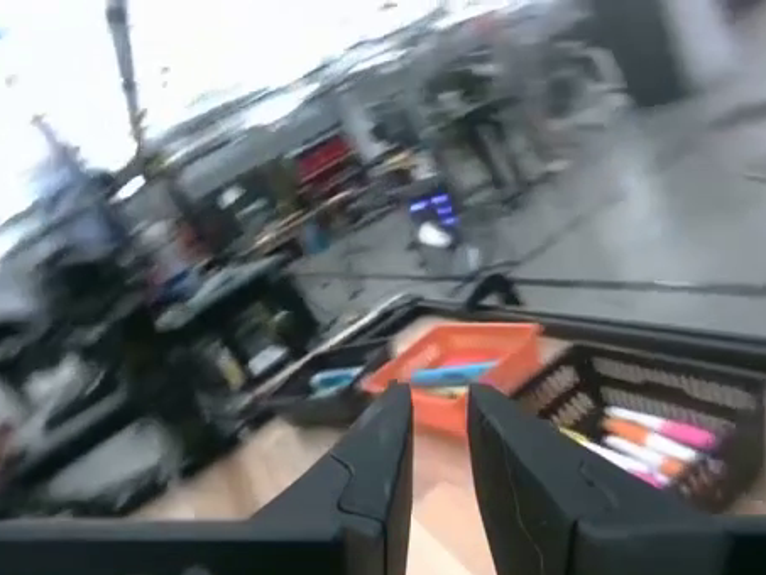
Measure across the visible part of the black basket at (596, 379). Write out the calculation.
Real size ≈ 14.4 cm
Edges: (568, 351), (765, 463)
Apparent size = sqrt((765 - 568)^2 + (463 - 351)^2) = 227 px
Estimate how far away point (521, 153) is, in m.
4.263
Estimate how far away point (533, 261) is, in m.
3.459
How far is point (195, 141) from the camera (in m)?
4.331
